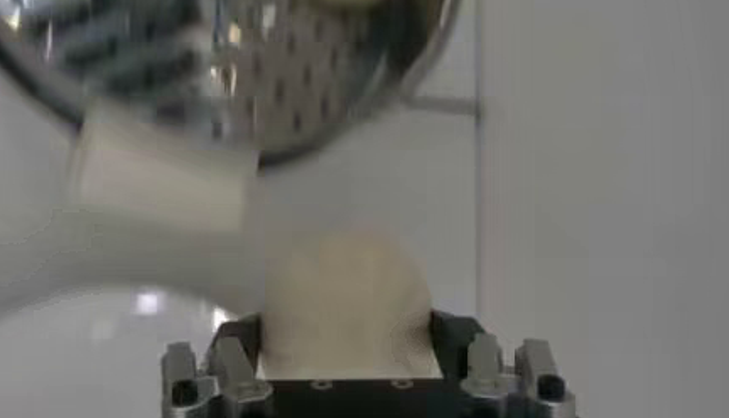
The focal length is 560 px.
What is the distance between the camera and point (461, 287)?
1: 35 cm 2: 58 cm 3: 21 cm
2
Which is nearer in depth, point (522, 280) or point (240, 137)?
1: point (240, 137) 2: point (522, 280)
1
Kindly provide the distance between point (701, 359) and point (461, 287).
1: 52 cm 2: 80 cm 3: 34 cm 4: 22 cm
4
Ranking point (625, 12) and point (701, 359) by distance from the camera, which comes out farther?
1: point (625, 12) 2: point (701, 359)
1
